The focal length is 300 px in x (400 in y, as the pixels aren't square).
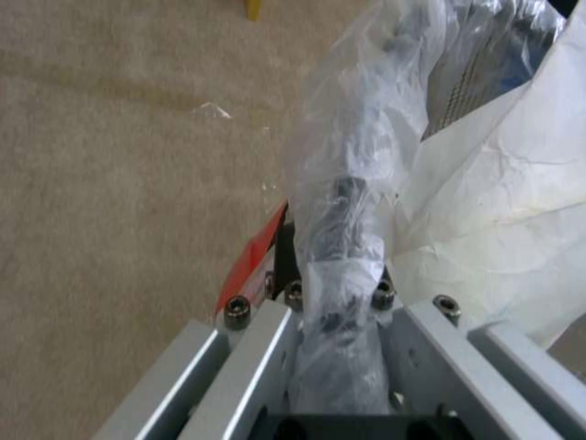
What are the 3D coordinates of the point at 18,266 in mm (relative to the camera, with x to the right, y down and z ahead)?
(-366, 46, 396)

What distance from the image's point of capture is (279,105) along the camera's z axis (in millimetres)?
735

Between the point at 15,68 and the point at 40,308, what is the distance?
33.0 cm

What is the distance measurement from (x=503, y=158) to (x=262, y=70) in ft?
2.21

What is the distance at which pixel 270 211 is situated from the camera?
60.4 cm

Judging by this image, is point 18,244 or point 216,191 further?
point 216,191

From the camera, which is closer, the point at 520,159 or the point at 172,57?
the point at 520,159

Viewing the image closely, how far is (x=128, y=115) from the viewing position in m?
0.55

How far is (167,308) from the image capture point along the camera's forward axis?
0.45 m

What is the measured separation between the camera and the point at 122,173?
506 mm

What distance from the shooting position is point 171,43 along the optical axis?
665 millimetres

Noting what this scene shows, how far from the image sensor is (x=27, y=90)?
19.36 inches

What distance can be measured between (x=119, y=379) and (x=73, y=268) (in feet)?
0.45

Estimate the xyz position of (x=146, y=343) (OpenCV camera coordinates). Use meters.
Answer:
(-0.208, 0.132, 0.423)

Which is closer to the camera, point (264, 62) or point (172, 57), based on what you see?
point (172, 57)

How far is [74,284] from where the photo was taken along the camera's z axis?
413 millimetres

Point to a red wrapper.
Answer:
[254, 256]

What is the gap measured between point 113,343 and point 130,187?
7.70 inches

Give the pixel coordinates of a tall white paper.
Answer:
(501, 208)
